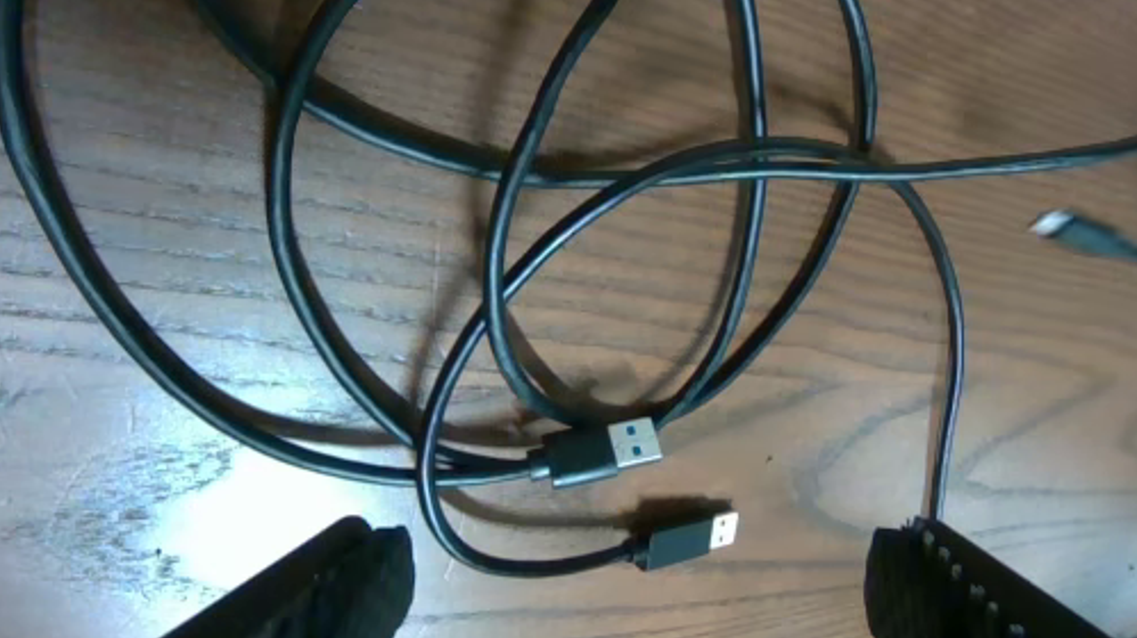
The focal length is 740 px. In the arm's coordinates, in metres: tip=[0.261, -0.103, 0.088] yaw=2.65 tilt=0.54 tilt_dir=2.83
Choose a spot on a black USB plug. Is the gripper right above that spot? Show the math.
Black USB plug: at (586, 454)
Spot straight below the gripper: (423, 312)
Gap right in the image ≈ 0.035 m
Gap up in the image ≈ -0.042 m
Image right, in the arm's axes = (cos(yaw), sin(yaw)) = (cos(2.65), sin(2.65)) = (-0.882, 0.472)
Image up, in the arm's axes = (-sin(yaw), cos(yaw)) = (-0.472, -0.882)
Move = gap right * image right + gap up * image up = 0.035 * (-0.882, 0.472) + (-0.042) * (-0.472, -0.882) = (-0.011, 0.054) m
Goal = tip + move = (0.261, -0.103) + (-0.011, 0.054) = (0.250, -0.049) m
Length of the move = sqrt((-0.011)^2 + 0.054^2) = 0.055 m
Lined up (within 0.02 m)? 0.055 >= 0.02, so no
